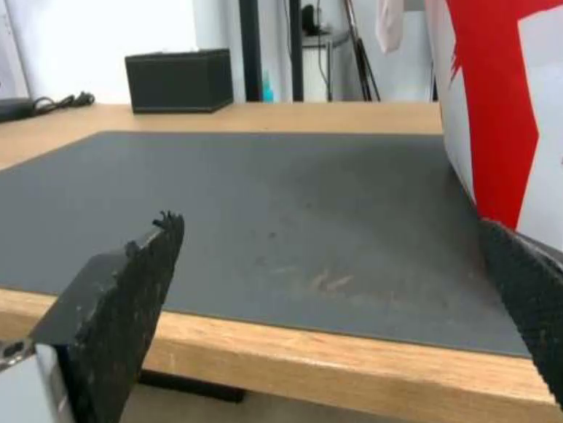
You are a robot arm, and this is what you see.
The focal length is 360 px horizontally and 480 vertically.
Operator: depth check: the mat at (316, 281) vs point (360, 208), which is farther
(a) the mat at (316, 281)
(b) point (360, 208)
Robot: b
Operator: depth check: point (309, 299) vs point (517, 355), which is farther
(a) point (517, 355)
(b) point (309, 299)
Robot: b
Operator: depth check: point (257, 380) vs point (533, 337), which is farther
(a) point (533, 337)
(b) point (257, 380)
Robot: b
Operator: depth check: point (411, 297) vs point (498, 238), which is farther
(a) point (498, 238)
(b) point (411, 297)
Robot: b
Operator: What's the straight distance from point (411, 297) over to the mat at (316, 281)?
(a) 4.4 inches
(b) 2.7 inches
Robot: b
